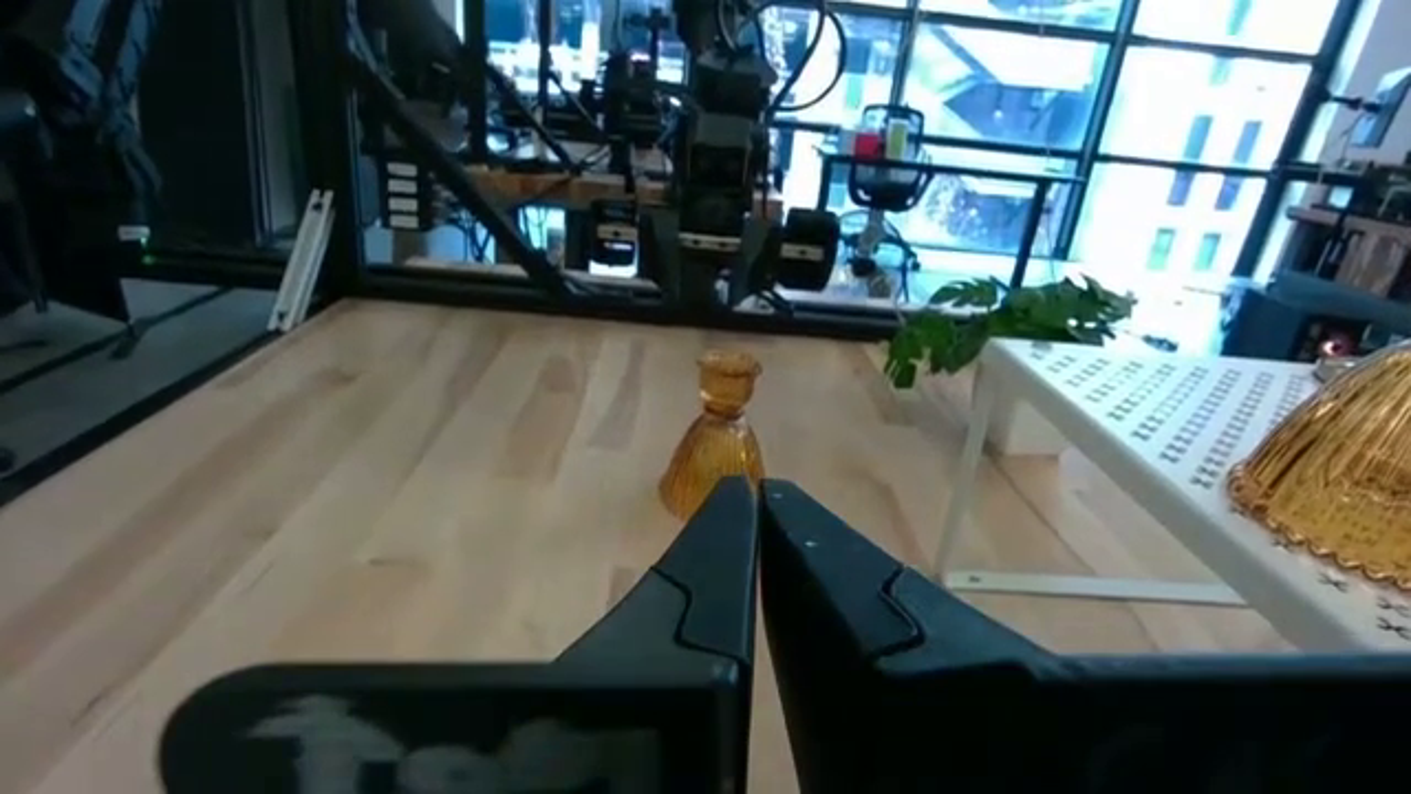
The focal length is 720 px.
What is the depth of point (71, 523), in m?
0.365
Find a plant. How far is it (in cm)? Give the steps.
Position in the image: (1054, 312)
Edge pixels: (888, 344), (1112, 293)
Size in pixels = sqrt((1112 - 888)^2 + (344 - 293)^2) = 230 px
Actual size: about 16.6 cm
Distance = focal length * actual size / size in pixels = 720 * 16.6 / 230 = 52.0 cm
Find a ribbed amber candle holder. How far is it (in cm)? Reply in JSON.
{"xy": [1319, 484], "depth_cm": 19.7}
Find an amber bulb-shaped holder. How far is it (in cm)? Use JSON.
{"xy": [717, 451], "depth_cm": 42.7}
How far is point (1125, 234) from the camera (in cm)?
363.9
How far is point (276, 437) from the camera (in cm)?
47.0
